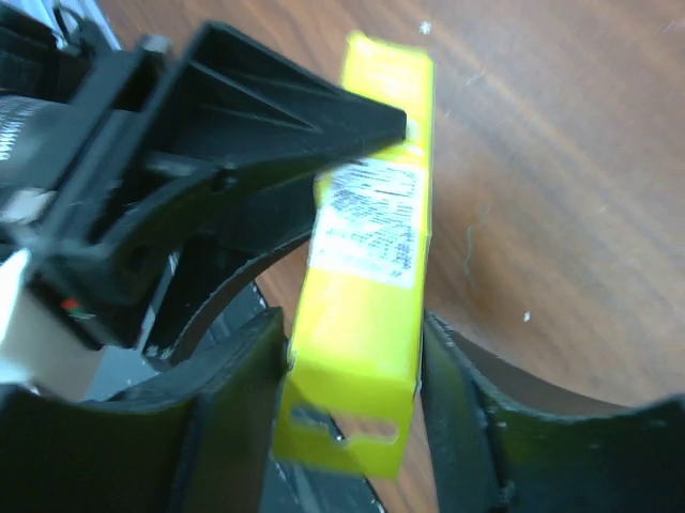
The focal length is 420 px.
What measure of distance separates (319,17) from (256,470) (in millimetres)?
344

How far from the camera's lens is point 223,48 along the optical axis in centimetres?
14.9

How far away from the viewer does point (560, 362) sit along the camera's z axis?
257 millimetres

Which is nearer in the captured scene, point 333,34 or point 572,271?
point 572,271

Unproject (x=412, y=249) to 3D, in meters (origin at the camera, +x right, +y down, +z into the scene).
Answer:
(0.020, -0.004, 0.138)

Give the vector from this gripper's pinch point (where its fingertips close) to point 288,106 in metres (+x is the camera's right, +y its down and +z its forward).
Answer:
(-0.021, -0.075, 0.004)

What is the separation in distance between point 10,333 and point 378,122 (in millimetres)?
130

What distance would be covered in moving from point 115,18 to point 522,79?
1.421 ft

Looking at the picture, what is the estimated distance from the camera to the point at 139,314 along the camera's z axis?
0.465ft

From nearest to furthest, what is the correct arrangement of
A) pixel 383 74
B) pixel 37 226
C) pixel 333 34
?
pixel 37 226 → pixel 383 74 → pixel 333 34

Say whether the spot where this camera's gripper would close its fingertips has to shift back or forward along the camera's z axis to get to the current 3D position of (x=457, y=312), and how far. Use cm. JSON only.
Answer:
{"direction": "forward", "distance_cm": 13.6}

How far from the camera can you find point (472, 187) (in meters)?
0.283

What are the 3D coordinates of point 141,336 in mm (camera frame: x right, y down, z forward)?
(-75, 26, 149)

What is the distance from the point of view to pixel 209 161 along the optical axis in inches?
4.74

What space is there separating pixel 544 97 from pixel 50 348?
28.6cm

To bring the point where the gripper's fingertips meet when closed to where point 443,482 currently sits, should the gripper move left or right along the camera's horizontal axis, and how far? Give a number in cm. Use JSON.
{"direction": "right", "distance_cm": 2.2}

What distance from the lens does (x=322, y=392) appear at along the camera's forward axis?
0.118 metres

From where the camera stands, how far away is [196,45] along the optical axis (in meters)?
0.136

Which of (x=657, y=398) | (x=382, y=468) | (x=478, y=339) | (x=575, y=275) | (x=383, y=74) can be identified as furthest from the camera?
(x=478, y=339)

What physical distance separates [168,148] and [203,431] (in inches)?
3.68

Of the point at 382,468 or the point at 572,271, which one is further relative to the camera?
the point at 572,271

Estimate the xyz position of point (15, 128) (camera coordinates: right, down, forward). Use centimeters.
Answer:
(-10.1, -4.0, 12.5)

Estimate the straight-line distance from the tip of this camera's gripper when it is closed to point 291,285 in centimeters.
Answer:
19.9

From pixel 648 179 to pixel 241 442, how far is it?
261 mm

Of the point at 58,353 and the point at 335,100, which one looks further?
the point at 335,100

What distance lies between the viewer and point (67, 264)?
0.100m

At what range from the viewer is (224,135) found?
5.53 inches
